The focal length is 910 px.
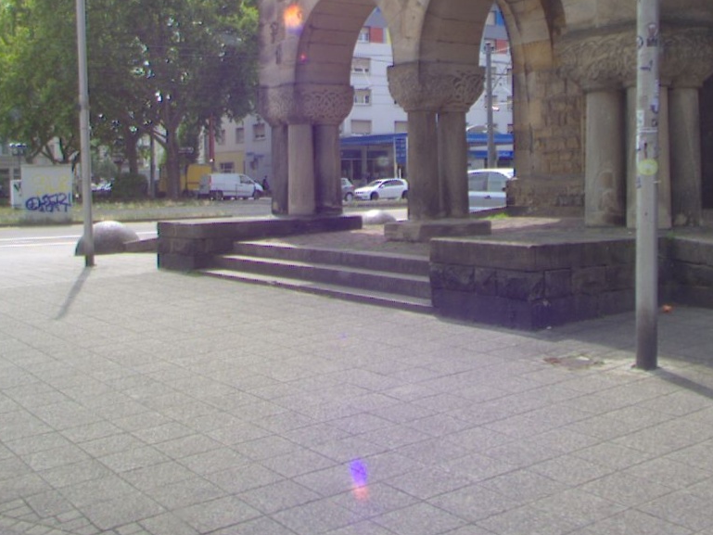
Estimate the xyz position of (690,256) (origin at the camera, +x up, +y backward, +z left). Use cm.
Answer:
(10, -812, -290)

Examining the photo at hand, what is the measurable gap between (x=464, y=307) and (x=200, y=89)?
52011 mm

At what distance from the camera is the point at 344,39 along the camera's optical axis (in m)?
13.1

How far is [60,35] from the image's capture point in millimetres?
54381

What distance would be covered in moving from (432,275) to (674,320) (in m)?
2.02

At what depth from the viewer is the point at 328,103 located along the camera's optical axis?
1325 centimetres

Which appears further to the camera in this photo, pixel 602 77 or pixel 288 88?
pixel 288 88

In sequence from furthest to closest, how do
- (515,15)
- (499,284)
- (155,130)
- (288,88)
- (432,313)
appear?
1. (155,130)
2. (515,15)
3. (288,88)
4. (432,313)
5. (499,284)

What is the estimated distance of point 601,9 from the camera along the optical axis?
855 centimetres

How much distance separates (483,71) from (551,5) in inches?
213

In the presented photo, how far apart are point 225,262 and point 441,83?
11.8 feet

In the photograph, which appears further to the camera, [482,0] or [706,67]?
[482,0]

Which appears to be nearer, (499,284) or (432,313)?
(499,284)

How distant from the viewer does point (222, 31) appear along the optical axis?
185 ft

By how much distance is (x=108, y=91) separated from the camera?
200ft

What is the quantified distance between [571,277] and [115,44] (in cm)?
6486

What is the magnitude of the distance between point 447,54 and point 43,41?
52.6 m

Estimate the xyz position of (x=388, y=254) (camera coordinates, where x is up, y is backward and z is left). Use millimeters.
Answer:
(149, -10002, -331)

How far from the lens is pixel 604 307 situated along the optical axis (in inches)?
305

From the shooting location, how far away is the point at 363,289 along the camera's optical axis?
31.0 ft

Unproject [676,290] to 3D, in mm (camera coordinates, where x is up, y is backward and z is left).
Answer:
(-183, -8188, -2799)

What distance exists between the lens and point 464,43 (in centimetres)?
1108

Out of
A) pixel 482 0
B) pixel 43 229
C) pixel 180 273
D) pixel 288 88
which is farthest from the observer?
pixel 43 229
